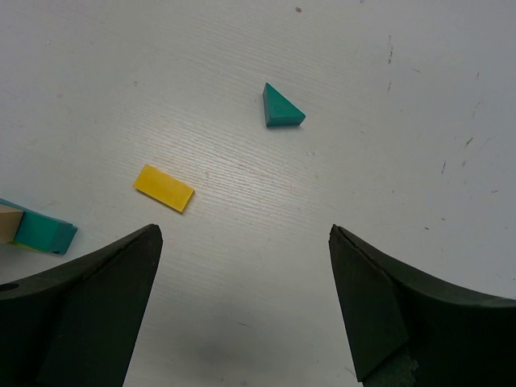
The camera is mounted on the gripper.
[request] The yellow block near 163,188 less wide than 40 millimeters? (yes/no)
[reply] yes
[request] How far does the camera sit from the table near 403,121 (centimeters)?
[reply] Somewhere near 33.5 centimeters.
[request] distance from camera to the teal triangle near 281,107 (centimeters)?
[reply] Maybe 29.5 centimeters.
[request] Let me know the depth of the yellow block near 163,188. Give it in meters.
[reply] 0.286 meters.
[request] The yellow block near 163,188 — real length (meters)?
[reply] Roughly 0.051 meters.
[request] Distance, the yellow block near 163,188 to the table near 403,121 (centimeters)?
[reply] Roughly 25.6 centimeters in a straight line.
